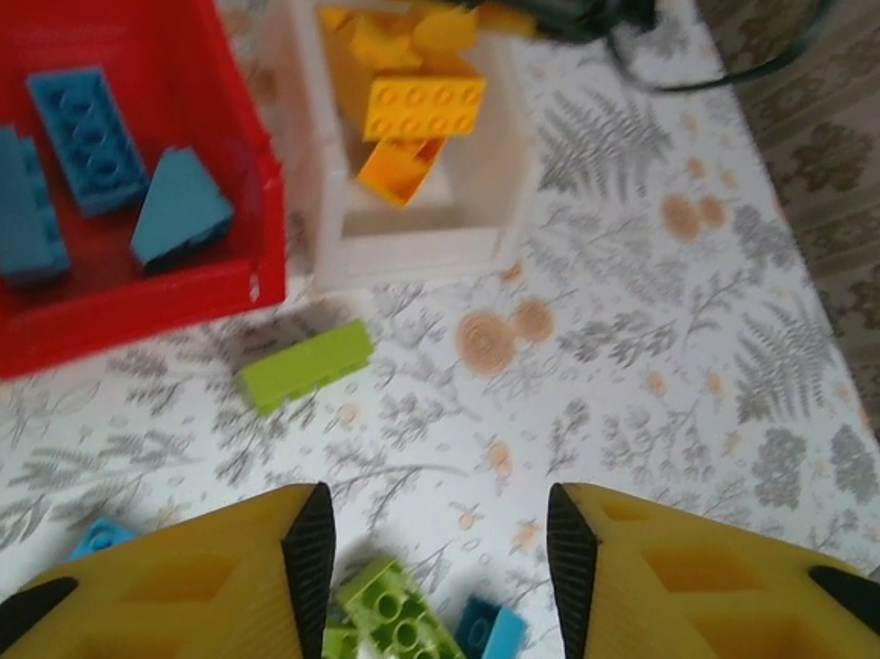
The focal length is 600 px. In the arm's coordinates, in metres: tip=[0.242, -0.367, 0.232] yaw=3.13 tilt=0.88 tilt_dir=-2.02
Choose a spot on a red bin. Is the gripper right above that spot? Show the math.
Red bin: pixel (121, 300)
Going straight down, the gripper lands at: (229, 502)
Offset right in the picture: about -0.057 m
Offset up in the picture: about 0.078 m
Picture right, in the arm's axes = (cos(yaw), sin(yaw)) = (cos(3.13), sin(3.13)) = (-1.000, 0.012)
Picture up, in the arm's axes = (-sin(yaw), cos(yaw)) = (-0.012, -1.000)
Move = offset right * picture right + offset up * picture up = -0.057 * (-1.000, 0.012) + 0.078 * (-0.012, -1.000) = (0.056, -0.079) m
Target = tip + move = (0.242, -0.367) + (0.056, -0.079) = (0.298, -0.446) m
Length of the move = sqrt(0.056^2 + (-0.079)^2) = 0.097 m
Lined up (within 0.02 m)? 0.097 >= 0.02, so no
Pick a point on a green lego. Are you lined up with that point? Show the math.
Green lego: pixel (303, 366)
Going straight down, the gripper lands at: (229, 502)
Offset right in the picture: about 0.022 m
Offset up in the picture: about 0.060 m
Picture right, in the arm's axes = (cos(yaw), sin(yaw)) = (cos(3.13), sin(3.13)) = (-1.000, 0.012)
Picture up, in the arm's axes = (-sin(yaw), cos(yaw)) = (-0.012, -1.000)
Move = offset right * picture right + offset up * picture up = 0.022 * (-1.000, 0.012) + 0.060 * (-0.012, -1.000) = (-0.023, -0.060) m
Target = tip + move = (0.242, -0.367) + (-0.023, -0.060) = (0.219, -0.427) m
Length of the move = sqrt((-0.023)^2 + (-0.060)^2) = 0.064 m
Lined up (within 0.02 m)? 0.064 >= 0.02, so no
